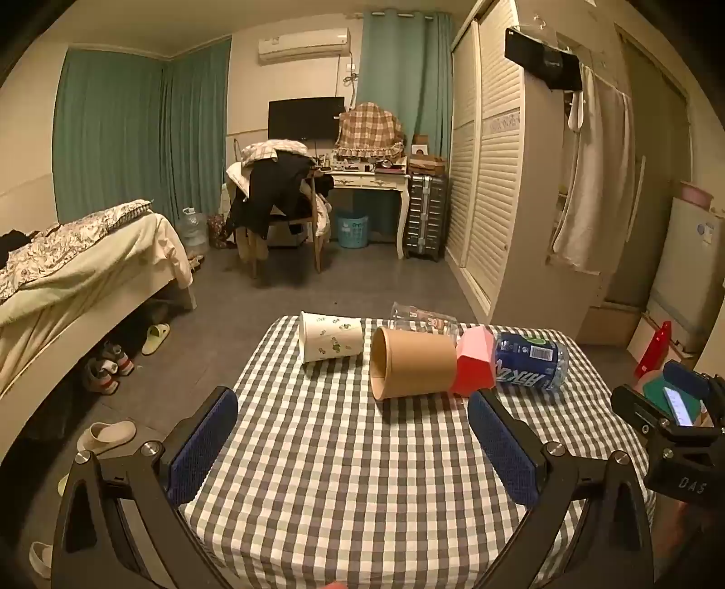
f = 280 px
<question>Fingers open to 20 centimetres. Is the brown paper cup at (408,363) narrow enough for them?</question>
<answer>yes</answer>
<question>Down or up: in the picture, where is the grey-and-white checked cloth at (326,483) compared with the brown paper cup at (408,363)?</question>
<answer>down</answer>
